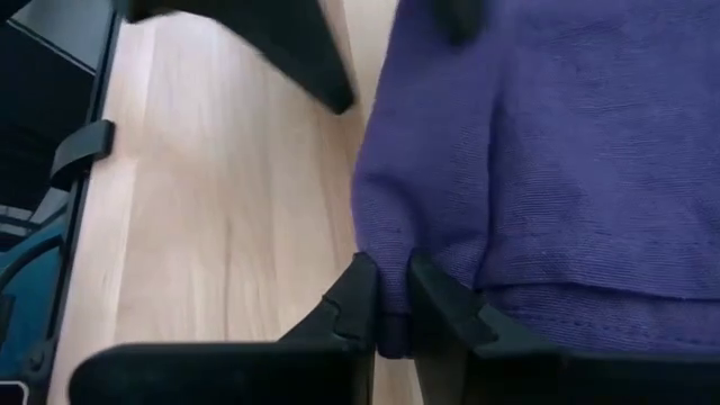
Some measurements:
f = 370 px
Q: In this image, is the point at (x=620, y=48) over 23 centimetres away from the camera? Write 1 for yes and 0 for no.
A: 0
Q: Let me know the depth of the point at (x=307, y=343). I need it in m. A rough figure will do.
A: 0.04 metres.
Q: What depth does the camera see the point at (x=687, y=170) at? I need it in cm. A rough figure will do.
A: 11 centimetres.
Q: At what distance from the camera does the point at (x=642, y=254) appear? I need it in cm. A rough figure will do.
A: 10 centimetres.
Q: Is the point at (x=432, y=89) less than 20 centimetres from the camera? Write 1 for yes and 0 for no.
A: 1
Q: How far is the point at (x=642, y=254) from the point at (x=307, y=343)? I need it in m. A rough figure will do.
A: 0.10 metres.
